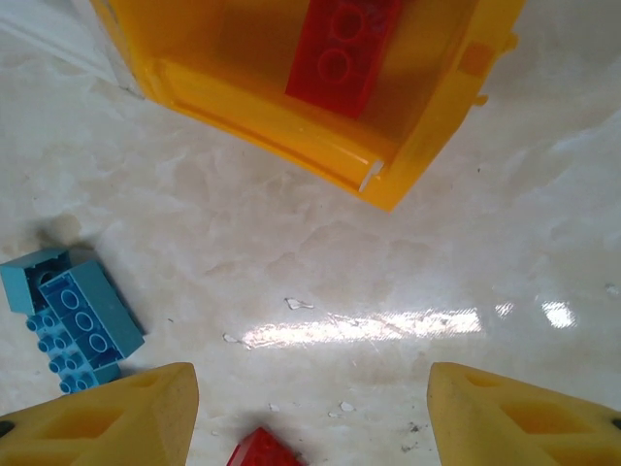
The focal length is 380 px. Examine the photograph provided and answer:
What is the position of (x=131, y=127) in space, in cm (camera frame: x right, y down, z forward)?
(-9.9, -6.1, 21.0)

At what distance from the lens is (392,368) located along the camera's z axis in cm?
21.4

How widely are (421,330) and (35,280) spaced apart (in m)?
0.230

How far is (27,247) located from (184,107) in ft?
0.596

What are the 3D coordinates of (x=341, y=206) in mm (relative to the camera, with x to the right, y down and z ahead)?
(15, -16, 193)

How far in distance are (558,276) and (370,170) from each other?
108 mm

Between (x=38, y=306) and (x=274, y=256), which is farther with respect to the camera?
(x=38, y=306)

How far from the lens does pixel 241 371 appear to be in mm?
242

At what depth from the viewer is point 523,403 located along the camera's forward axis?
7.0cm

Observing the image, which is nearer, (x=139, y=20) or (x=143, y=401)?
(x=143, y=401)

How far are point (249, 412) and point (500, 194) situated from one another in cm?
20.1

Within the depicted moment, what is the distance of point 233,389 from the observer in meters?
0.249

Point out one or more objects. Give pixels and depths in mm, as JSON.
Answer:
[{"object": "red brick", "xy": [260, 449], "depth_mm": 238}, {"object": "blue bricks", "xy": [73, 320], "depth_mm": 240}, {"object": "orange bin", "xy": [281, 121], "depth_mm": 145}]

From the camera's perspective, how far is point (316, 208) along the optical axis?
197 millimetres

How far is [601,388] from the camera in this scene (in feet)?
0.613

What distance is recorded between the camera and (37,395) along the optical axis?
0.305m

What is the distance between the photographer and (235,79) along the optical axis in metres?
0.148

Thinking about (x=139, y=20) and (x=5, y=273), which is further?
(x=5, y=273)
